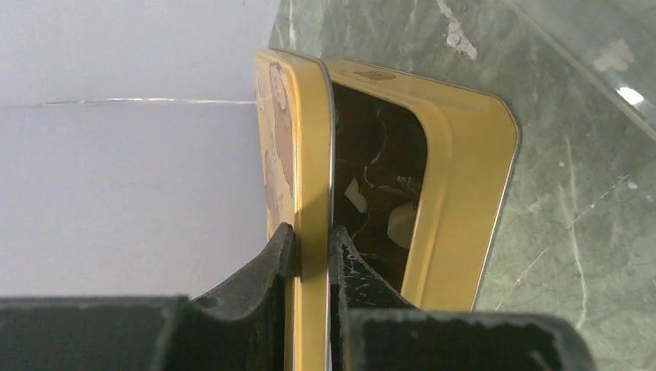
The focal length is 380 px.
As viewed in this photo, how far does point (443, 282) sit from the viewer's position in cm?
19.3

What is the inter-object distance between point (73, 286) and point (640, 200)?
0.418 m

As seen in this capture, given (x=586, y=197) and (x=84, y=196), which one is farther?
(x=84, y=196)

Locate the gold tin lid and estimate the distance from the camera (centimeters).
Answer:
[306, 148], 12.6 centimeters

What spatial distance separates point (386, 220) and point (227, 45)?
31.5cm

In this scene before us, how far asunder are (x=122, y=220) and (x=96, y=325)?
0.408 m

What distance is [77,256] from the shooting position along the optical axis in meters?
0.361

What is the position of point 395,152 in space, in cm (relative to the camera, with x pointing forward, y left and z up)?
(19.6, -3.5, 1.7)

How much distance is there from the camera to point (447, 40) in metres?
0.210

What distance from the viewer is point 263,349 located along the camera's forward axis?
0.066 m

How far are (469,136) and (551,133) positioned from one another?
1.52 inches

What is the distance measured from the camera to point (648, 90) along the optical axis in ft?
0.437

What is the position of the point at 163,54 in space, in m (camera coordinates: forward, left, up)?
(0.417, 0.181, 0.144)

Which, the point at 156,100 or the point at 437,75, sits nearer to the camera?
the point at 437,75

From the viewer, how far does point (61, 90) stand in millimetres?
416

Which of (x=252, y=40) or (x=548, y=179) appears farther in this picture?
(x=252, y=40)

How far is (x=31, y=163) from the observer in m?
0.390

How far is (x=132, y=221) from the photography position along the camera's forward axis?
15.58 inches

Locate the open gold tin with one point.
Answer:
(462, 192)
